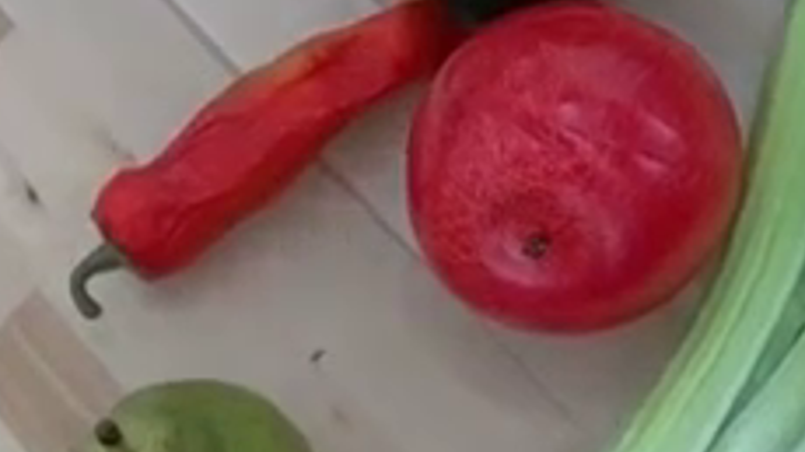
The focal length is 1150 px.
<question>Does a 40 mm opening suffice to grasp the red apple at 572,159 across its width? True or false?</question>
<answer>false</answer>
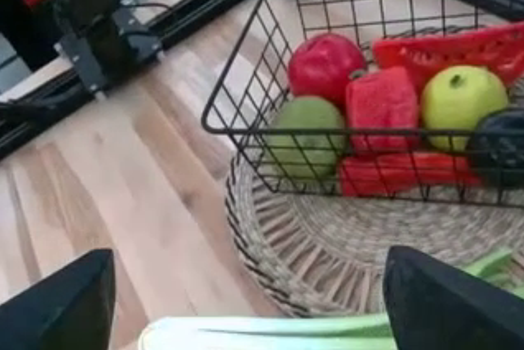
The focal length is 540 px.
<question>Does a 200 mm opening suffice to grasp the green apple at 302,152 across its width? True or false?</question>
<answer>true</answer>
